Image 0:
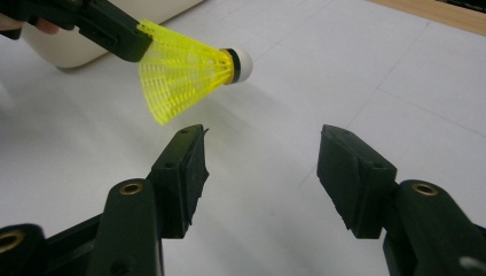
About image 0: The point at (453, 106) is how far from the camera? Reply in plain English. Around 22.2 cm.
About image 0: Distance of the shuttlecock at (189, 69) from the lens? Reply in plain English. The shuttlecock at (189, 69) sits about 16.2 cm away.
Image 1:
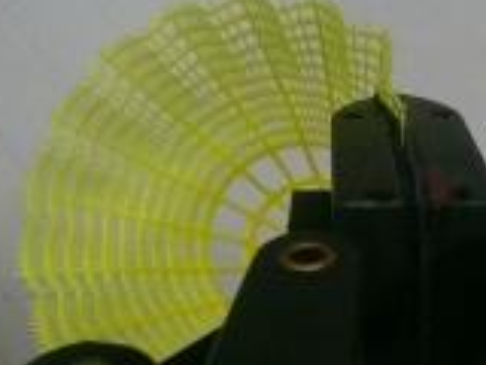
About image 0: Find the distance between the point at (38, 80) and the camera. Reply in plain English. 27.0 cm from the camera.
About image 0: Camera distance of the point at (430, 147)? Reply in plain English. I'd say 19.9 cm.
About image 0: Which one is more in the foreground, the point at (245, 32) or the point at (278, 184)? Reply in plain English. The closer one is the point at (278, 184).
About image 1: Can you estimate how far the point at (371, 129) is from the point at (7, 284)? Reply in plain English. I get 17.7 cm.
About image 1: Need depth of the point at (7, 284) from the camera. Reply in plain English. Depth: 25.0 cm.
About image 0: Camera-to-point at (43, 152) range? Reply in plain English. I'd say 21.6 cm.
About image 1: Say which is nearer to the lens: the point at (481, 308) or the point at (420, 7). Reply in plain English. The point at (481, 308) is closer.
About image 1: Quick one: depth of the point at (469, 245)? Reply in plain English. 8.5 cm, roughly.
